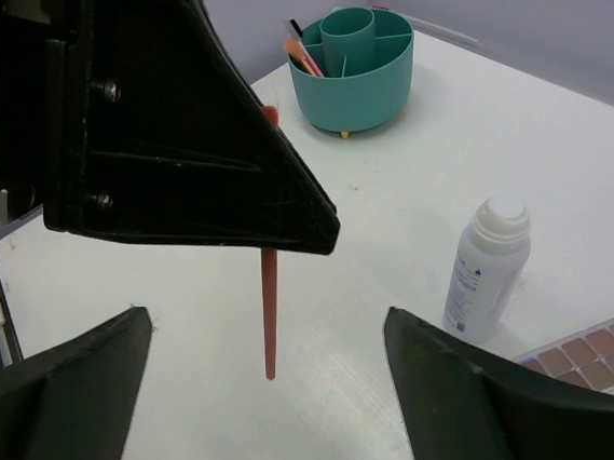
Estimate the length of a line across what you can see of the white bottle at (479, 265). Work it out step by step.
Real size ≈ 4.3 cm
Edges: (457, 255), (515, 281)
Size in the image = √((515 − 457)² + (281 − 255)²) = 64 px
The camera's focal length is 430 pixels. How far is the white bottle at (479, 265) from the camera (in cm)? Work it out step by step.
Depth = focal length × real size ÷ size in the image = 430 × 4.3 ÷ 64 = 28.9 cm
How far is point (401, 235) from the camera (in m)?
0.442
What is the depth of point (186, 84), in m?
0.111
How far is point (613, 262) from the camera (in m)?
0.374
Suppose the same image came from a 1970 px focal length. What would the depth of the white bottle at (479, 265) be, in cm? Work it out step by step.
Depth = focal length × real size ÷ size in the image = 1970 × 4.3 ÷ 64 = 132.4 cm
